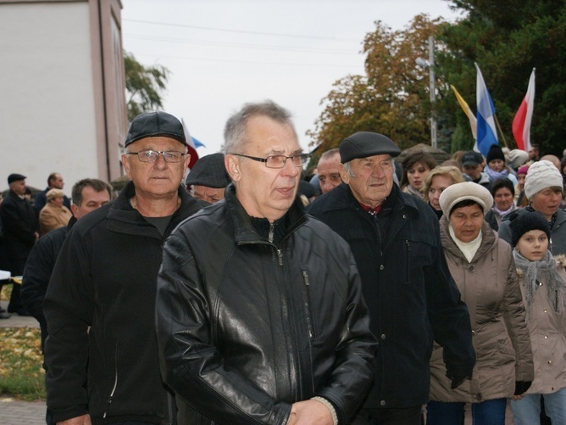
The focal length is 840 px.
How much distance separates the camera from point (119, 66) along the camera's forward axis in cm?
3069

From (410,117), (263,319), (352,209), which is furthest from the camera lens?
(410,117)

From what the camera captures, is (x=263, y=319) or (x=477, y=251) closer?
(x=263, y=319)

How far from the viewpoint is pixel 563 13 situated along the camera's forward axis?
2146 centimetres

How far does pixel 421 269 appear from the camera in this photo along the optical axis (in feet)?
15.0

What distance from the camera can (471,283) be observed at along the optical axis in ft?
17.5

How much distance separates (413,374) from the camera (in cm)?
449

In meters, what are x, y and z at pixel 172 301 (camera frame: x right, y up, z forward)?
(-0.38, -0.31, 2.92)

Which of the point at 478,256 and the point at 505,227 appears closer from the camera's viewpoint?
the point at 478,256

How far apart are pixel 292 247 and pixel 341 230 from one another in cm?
157

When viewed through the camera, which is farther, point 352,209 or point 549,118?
point 549,118

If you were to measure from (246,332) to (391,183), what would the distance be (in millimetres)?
2008

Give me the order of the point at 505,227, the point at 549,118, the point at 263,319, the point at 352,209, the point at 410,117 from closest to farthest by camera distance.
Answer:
the point at 263,319
the point at 352,209
the point at 505,227
the point at 549,118
the point at 410,117

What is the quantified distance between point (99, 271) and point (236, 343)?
1.31m

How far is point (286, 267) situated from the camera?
2998 millimetres

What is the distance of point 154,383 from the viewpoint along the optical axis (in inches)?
154

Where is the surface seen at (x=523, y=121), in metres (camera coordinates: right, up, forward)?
(3.79, 1.43, 13.34)

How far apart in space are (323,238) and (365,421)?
158 centimetres

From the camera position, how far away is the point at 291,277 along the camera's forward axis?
299 cm

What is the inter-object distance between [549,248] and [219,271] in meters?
4.66

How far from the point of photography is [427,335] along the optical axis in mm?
4569

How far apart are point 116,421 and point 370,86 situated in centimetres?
4227

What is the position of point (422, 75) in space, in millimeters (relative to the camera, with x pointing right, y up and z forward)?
(7294, 7184, 44185)
